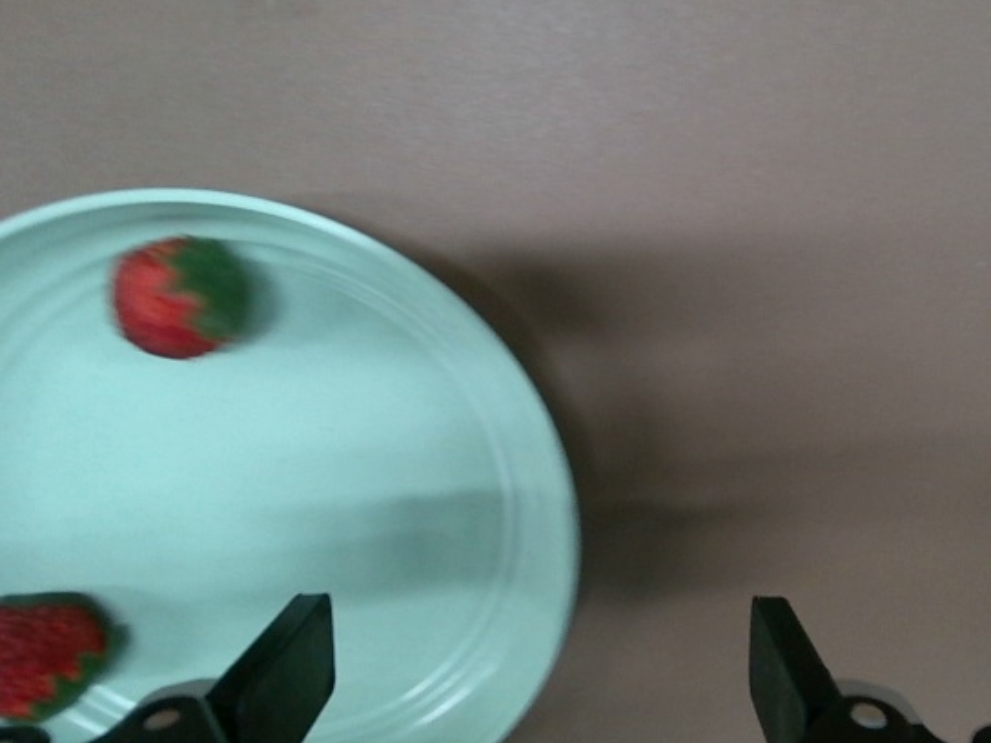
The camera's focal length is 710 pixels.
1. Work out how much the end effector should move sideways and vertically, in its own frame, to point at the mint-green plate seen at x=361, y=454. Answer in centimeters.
Go 5.7 cm left and 2.5 cm up.
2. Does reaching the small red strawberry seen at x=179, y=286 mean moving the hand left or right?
Left, no doubt.
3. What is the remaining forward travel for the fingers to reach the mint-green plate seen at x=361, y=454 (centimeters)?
4.8 cm.
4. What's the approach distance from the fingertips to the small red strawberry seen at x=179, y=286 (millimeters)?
14 mm forward.
